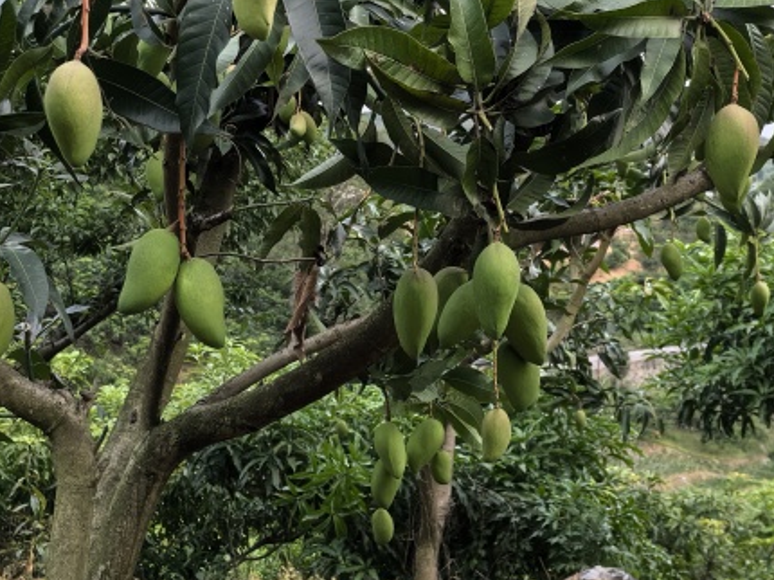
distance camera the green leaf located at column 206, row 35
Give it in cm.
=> 160 centimeters
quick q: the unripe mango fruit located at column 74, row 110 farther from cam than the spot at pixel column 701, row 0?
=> no
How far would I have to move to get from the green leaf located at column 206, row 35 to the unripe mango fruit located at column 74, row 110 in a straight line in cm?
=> 23 centimeters
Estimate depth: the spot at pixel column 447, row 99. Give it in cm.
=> 167 centimeters
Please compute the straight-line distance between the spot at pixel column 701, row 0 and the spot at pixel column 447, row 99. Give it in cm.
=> 30 centimeters
